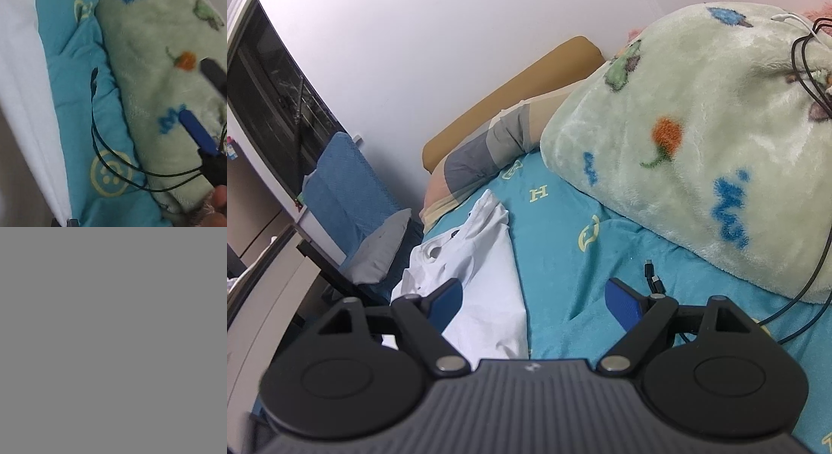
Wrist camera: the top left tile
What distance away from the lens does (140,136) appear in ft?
1.499

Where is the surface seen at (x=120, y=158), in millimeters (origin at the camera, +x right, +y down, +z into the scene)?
(12, 71, 435)

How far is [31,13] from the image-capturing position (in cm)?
27.7

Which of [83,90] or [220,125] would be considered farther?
[220,125]

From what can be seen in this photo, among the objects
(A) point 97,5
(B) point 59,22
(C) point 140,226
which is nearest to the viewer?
(B) point 59,22

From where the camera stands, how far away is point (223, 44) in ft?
1.631

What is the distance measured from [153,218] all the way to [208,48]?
0.326m

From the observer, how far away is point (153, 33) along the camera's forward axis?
456 mm

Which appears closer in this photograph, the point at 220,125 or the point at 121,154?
the point at 121,154

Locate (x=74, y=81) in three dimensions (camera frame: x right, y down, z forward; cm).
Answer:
(-5.0, -4.4, 36.2)

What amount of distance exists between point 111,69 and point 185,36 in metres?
0.149

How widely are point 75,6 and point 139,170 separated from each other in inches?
11.65

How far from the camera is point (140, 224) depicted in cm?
42.9

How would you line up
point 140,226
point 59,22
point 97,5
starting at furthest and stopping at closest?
1. point 97,5
2. point 140,226
3. point 59,22

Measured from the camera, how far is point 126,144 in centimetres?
46.2

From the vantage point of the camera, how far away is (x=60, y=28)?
368 mm

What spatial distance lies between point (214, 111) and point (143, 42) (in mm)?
197

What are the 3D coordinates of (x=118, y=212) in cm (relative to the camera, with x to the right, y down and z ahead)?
(1.0, 14.9, 39.6)

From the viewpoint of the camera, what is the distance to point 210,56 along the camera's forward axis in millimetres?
476

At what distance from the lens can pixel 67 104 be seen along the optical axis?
13.16 inches

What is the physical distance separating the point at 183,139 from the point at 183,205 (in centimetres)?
13.0

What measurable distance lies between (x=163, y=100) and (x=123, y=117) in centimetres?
8.0
